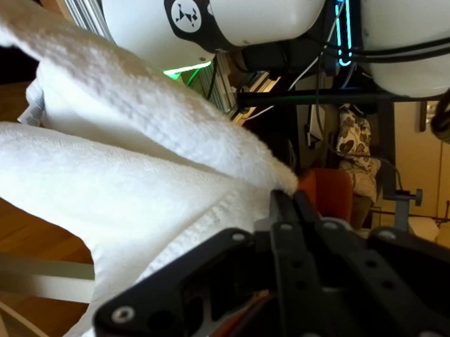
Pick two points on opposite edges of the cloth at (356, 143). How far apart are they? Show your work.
Physical size ~ 86.1 cm
Opposite edges: (353, 113), (363, 195)
Size in the image = sqrt((363 - 353)**2 + (195 - 113)**2) = 83 px
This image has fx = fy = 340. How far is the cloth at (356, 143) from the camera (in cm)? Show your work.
Distance = focal length * physical size / size in the image = 340 * 86.1 / 83 = 352.7 cm
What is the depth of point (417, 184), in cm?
347.7
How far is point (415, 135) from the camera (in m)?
3.386
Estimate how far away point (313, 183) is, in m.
2.528
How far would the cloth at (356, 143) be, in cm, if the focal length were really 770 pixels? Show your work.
Distance = focal length * physical size / size in the image = 770 * 86.1 / 83 = 798.8 cm
